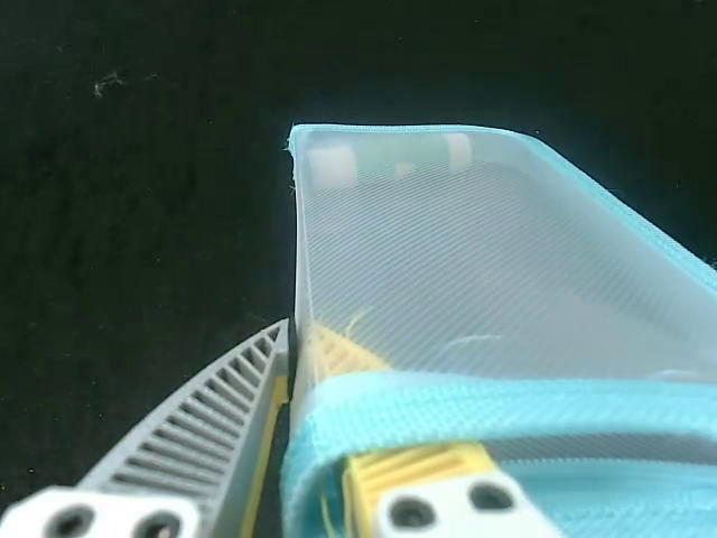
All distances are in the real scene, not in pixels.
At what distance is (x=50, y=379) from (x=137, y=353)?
39 millimetres

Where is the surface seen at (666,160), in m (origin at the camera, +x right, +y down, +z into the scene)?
(0.160, -0.051, 0.256)

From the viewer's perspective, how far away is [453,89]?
25.9 centimetres

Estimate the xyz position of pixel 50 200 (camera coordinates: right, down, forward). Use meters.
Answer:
(-0.139, -0.029, 0.241)

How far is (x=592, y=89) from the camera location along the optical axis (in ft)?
0.86

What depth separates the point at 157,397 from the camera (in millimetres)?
224

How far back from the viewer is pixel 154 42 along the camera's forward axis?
258 millimetres

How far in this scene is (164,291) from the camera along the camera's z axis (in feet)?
0.77

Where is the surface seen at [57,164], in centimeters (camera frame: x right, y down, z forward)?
(-13.7, -4.7, 24.4)

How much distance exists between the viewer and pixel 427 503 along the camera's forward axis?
2.96 inches

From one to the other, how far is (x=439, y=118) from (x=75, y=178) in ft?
0.58

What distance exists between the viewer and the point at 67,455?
218mm

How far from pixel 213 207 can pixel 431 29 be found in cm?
14.5

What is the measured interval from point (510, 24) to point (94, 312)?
0.25 metres

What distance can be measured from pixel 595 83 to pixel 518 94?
1.65 inches

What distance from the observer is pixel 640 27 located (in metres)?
0.27

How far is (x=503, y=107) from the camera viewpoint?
25.8cm
